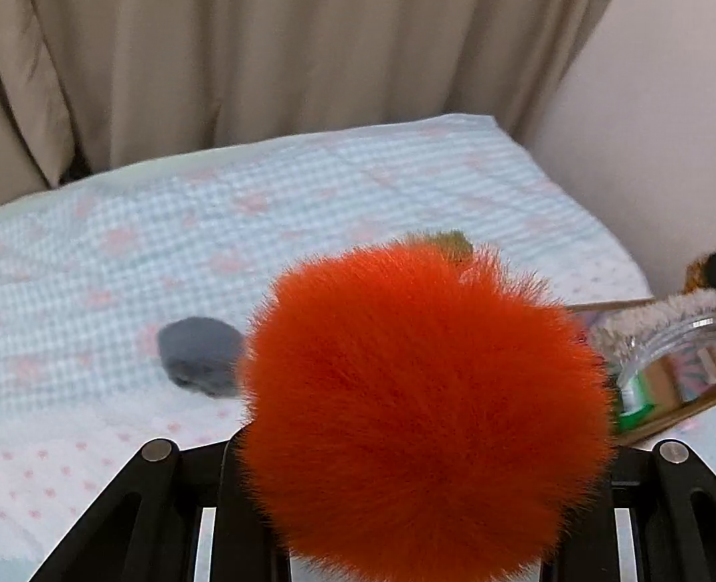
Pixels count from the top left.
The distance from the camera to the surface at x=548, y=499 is 6cm.
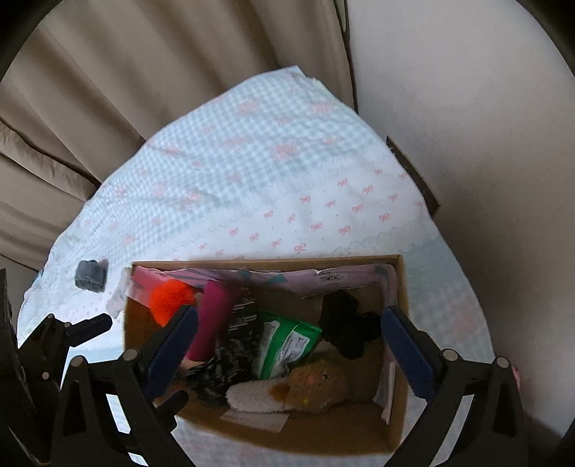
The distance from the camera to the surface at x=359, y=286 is 22cm.
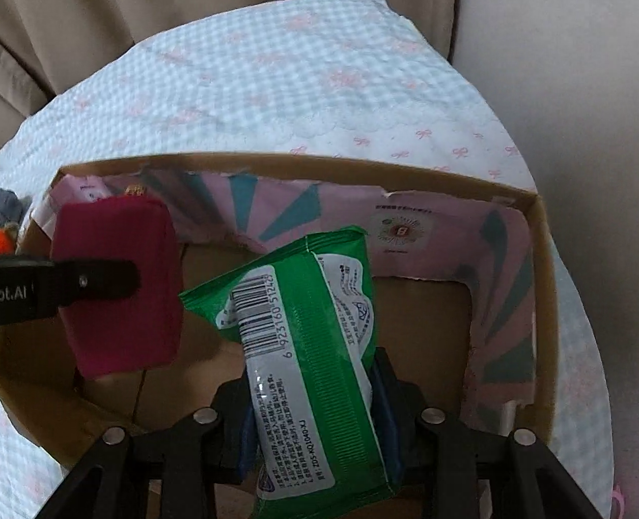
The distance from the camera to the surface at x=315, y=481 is 7cm.
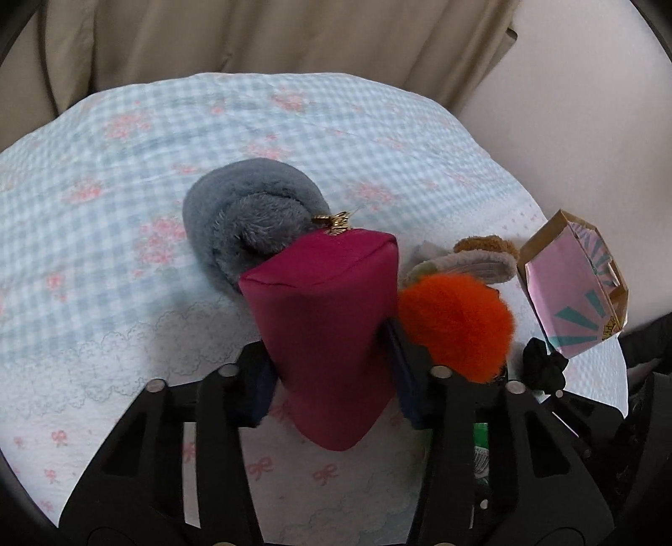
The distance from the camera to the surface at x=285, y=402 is 13cm.
